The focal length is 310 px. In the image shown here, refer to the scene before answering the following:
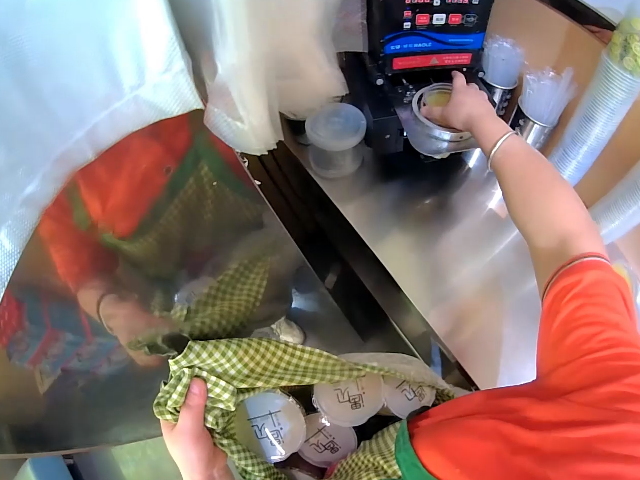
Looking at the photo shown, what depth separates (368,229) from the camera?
2.596 feet

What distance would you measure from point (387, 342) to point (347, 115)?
35.31 inches

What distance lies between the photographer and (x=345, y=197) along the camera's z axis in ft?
2.40

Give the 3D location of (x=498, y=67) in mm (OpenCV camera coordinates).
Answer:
(334, -354, 469)

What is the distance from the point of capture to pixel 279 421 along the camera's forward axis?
0.31 metres

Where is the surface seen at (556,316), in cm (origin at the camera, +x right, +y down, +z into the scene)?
(18.9, 5.9, 19.2)

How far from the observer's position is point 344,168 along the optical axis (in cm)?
66.5

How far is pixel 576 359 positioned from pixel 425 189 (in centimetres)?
57.8

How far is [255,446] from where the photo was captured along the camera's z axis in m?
0.30

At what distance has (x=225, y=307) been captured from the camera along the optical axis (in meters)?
0.30

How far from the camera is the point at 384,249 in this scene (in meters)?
0.82

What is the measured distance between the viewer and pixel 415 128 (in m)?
0.48

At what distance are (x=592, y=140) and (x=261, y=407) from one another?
69.4 cm

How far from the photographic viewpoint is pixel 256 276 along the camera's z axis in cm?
36.2

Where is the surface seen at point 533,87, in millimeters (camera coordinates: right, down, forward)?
(377, -294, 419)

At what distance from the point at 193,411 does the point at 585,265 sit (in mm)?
359
